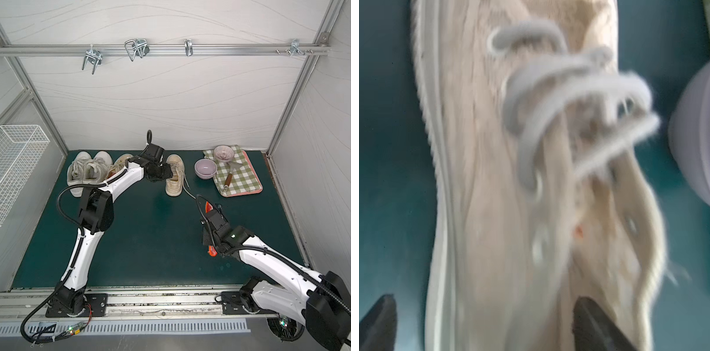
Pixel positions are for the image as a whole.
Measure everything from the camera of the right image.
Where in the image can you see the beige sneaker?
[479,213]

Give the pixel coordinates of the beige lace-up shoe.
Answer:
[508,121]

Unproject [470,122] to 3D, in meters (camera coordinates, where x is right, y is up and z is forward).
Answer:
(-0.024, 0.018, 0.104)

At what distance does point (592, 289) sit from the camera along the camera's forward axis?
9.4cm

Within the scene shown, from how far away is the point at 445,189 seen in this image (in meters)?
0.128

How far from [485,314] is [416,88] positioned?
0.314 ft

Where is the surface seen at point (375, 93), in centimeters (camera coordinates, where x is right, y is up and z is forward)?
(-7.2, 3.4, 12.1)

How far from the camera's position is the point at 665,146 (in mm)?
222

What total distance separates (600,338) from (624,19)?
17.8 centimetres

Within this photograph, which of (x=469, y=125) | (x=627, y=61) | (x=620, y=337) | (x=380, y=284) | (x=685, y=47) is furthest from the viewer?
(x=685, y=47)

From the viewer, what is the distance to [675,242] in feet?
0.770

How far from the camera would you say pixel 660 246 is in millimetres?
97

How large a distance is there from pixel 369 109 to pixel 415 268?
73 mm

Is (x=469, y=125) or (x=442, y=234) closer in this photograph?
(x=469, y=125)

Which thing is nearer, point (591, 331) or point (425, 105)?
point (591, 331)

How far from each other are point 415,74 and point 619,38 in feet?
0.434

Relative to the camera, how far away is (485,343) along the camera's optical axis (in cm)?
9.6

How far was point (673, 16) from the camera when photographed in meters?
0.219

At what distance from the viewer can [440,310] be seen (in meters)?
0.134
